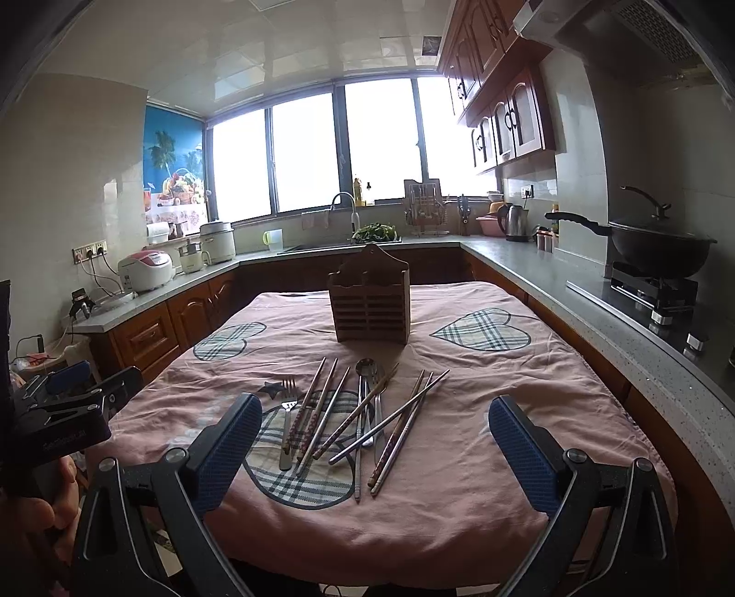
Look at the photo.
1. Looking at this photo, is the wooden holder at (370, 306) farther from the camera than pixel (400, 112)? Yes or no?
no
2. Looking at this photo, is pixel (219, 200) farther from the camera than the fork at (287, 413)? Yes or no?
yes
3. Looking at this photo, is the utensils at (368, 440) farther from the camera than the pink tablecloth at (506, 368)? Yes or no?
no
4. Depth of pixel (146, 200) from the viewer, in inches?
57.6 in
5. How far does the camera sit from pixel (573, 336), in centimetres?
45.3 cm
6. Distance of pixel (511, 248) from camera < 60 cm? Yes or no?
no
